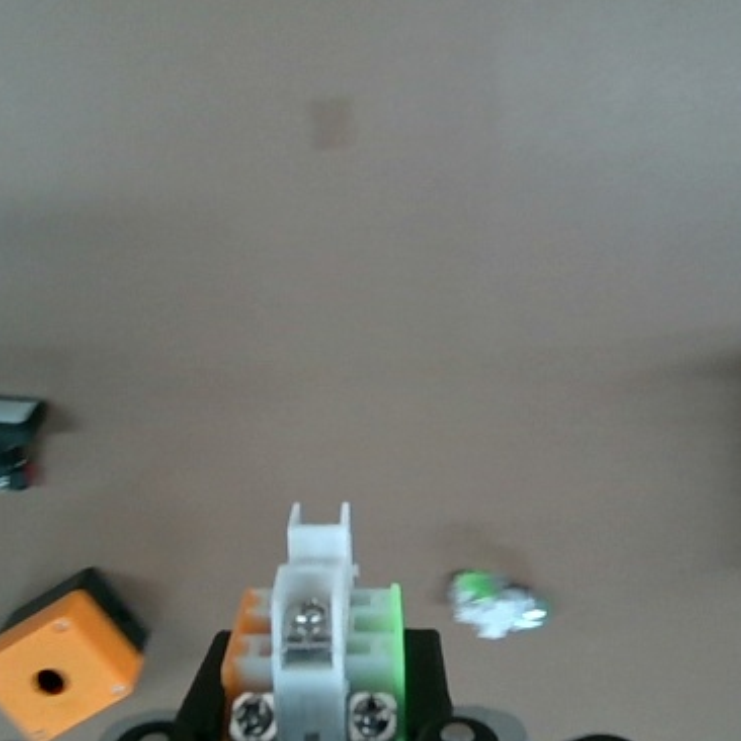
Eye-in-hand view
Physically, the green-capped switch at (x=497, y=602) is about 7 cm in length.
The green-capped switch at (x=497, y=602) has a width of 5 cm.
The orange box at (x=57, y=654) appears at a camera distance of 49 cm.
